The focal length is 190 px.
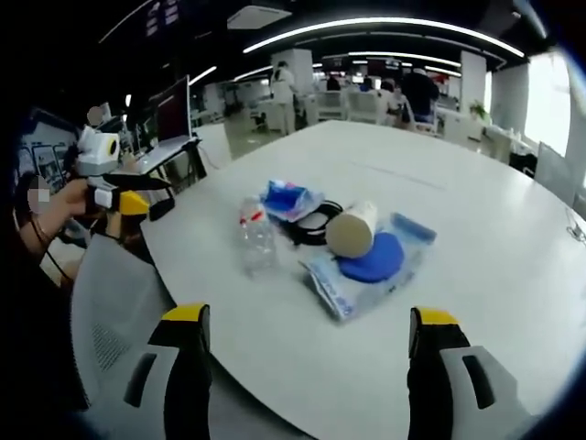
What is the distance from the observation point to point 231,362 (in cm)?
18.5

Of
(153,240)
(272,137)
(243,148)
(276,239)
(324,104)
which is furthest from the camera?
(272,137)

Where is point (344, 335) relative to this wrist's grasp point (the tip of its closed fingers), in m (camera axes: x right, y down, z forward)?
(0.037, 0.083, 0.078)

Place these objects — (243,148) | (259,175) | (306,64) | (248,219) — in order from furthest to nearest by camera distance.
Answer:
(306,64)
(243,148)
(259,175)
(248,219)

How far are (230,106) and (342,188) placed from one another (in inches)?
227.10

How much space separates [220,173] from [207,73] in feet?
19.019

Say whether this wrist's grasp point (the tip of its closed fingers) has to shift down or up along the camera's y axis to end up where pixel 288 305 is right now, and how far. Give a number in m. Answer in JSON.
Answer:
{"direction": "down", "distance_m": 0.057}

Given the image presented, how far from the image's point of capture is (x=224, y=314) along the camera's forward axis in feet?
0.785

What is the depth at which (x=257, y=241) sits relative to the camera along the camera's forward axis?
0.286 metres

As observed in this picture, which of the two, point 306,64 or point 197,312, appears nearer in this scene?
point 197,312

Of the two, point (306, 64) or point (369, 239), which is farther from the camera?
point (306, 64)

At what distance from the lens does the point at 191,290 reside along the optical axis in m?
0.273

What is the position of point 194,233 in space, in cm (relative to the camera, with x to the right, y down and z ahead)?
(-24.9, 2.3, 38.7)

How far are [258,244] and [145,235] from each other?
400 mm

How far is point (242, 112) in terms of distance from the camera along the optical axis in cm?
482.6

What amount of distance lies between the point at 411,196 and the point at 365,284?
0.268 metres

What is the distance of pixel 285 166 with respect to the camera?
1.937ft

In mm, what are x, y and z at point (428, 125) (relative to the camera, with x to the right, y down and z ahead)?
(1646, -1310, 1976)

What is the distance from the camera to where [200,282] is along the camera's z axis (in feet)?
0.936

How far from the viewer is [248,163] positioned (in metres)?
0.656

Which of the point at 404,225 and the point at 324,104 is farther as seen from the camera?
the point at 324,104

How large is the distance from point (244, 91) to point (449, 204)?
235.90 inches

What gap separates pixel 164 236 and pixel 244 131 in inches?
191.23

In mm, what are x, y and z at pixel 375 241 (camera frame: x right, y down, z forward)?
(114, 30, 299)

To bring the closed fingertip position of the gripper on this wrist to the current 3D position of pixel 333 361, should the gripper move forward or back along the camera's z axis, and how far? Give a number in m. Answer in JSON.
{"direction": "forward", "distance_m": 0.054}

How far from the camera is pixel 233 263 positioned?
31.2 cm

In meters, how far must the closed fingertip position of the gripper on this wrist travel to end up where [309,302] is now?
0.131
